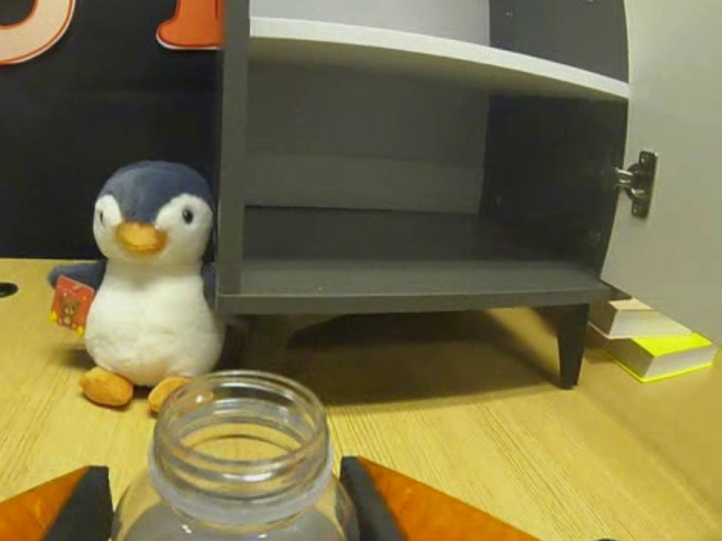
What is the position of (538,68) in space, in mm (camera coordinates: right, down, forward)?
(151, -172, 339)

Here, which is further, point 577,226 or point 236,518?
point 577,226

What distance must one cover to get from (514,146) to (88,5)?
2.197 ft

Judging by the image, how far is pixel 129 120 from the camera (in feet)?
2.163

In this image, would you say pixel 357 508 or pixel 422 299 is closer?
pixel 357 508

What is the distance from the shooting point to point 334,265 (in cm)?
40.3

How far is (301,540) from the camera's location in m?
0.104

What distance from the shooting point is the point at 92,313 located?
37.6 cm

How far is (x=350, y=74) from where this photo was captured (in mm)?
544

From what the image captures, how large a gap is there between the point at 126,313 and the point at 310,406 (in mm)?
307

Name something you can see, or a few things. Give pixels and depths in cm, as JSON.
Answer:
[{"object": "plush penguin", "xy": [152, 287], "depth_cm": 36.9}, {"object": "grey cabinet", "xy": [403, 279], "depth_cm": 39.1}]

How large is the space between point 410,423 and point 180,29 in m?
0.678

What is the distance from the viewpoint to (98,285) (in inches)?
15.13

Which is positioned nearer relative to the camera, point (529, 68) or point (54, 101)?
point (529, 68)

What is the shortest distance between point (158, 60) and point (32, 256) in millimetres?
440

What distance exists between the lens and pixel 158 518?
100 millimetres

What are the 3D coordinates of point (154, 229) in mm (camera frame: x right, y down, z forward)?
(-150, -34, 333)

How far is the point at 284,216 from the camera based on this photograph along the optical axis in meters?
0.533
